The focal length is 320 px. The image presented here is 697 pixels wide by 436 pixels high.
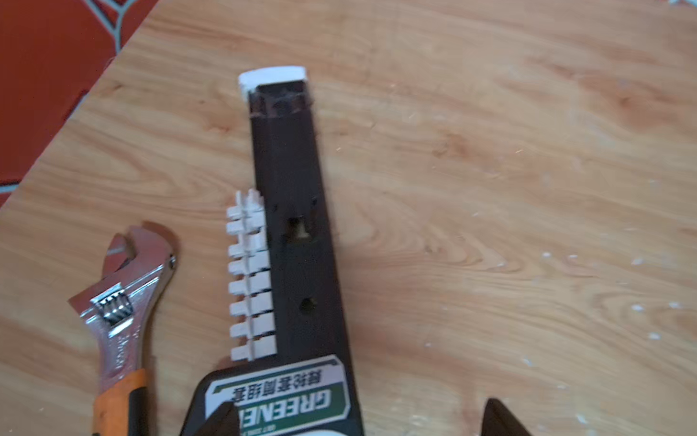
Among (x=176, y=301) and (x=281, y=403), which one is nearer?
(x=281, y=403)

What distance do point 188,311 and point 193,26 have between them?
9.45 inches

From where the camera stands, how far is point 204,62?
11.13 inches

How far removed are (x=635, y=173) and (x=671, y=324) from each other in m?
0.110

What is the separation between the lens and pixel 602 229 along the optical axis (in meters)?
0.225

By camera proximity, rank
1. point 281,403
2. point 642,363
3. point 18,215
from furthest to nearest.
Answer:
point 18,215 → point 642,363 → point 281,403

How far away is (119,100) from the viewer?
263 millimetres

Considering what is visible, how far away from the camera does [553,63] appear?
29.3 cm

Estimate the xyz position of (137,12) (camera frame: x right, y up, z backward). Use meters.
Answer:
(-0.218, 0.197, -0.352)

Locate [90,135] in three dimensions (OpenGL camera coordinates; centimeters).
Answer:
(-19.2, 5.7, -25.0)

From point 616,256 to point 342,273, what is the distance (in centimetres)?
19.2

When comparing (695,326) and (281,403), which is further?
(695,326)

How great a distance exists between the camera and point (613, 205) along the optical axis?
23.3cm

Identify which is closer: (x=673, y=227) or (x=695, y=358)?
(x=695, y=358)

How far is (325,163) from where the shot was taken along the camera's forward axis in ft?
0.797

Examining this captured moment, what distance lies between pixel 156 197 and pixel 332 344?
156 mm

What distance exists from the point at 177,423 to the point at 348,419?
9.3 centimetres

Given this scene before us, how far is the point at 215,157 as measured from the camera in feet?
0.800

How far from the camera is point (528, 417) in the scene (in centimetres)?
17.5

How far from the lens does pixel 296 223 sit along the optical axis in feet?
0.683

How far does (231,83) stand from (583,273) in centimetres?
29.7

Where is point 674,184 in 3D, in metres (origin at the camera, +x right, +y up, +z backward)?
(0.254, 0.024, -0.242)

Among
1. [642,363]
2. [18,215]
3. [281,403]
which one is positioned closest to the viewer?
[281,403]
